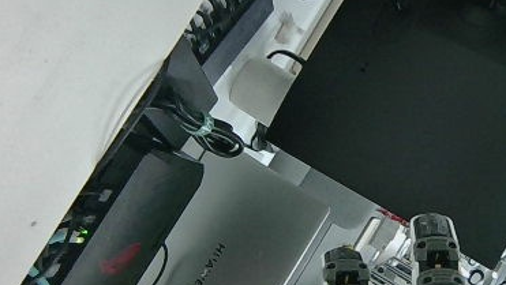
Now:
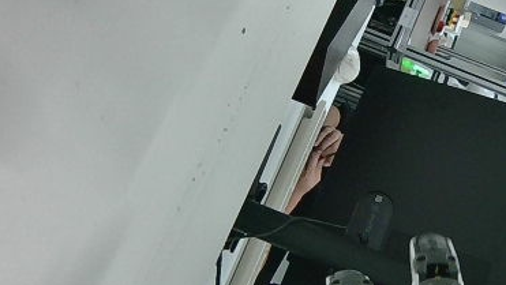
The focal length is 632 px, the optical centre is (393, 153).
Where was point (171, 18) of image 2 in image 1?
out of view
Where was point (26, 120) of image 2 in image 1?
out of view
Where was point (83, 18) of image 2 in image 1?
out of view
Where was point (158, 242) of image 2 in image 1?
out of view
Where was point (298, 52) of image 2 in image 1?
out of view
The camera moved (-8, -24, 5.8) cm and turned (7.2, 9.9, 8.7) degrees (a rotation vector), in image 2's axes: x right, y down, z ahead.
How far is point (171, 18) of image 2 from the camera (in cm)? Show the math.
Same point in image 1: out of view, so can't triangulate
Estimated depth ≈ 26.4 cm
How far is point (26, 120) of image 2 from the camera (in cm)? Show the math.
Same point in image 1: out of view, so can't triangulate
Estimated depth ≈ 19.6 cm
